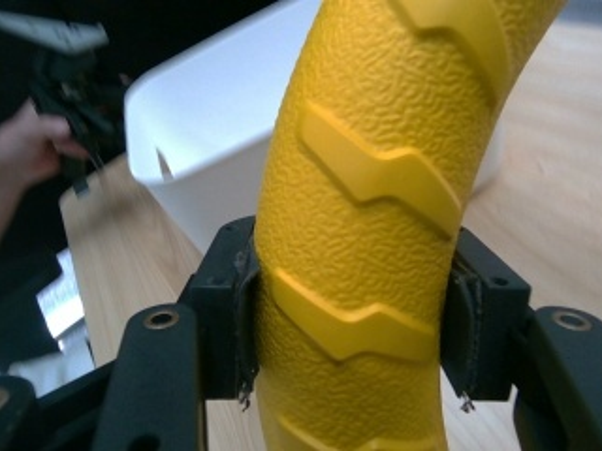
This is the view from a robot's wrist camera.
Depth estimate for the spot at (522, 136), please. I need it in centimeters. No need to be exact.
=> ~36 centimeters
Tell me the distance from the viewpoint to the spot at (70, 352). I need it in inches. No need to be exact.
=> ~18 inches
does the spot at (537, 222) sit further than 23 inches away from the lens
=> no
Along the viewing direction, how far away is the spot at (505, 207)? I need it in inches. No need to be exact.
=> ~12 inches
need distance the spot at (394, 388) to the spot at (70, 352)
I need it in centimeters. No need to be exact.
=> ~50 centimeters
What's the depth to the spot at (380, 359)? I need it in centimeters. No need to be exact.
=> ~7 centimeters
